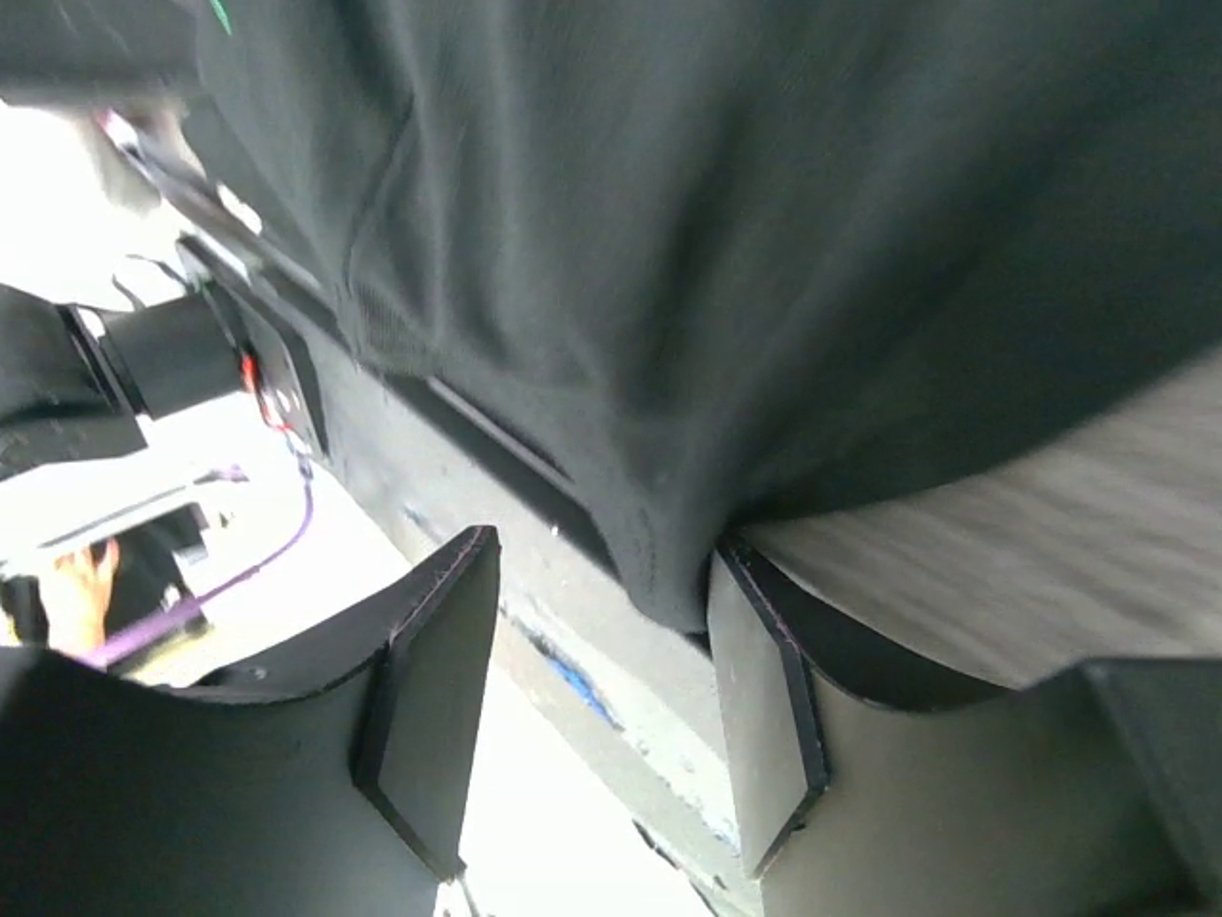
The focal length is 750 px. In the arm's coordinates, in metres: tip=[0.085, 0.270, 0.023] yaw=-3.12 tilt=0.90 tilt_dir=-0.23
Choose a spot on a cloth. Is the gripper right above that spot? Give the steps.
Cloth: at (766, 258)
Where the gripper would land: (646, 521)
Error right in the picture ≈ 0.023 m
Error up in the picture ≈ 0.068 m
Picture right, in the arm's axes = (cos(yaw), sin(yaw)) = (cos(-3.12), sin(-3.12)) = (-1.000, -0.022)
Picture up, in the arm's axes = (-sin(yaw), cos(yaw)) = (0.022, -1.000)
Move = error right × picture right + error up × picture up = 0.023 × (-1.000, -0.022) + 0.068 × (0.022, -1.000) = (-0.022, -0.069) m
New position = tip + move = (0.085, 0.270) + (-0.022, -0.069) = (0.063, 0.201) m
Length of the move = √((-0.022)² + (-0.069)²) = 0.072 m
Lined up (within 0.02 m)? 0.072 ≥ 0.02, so no
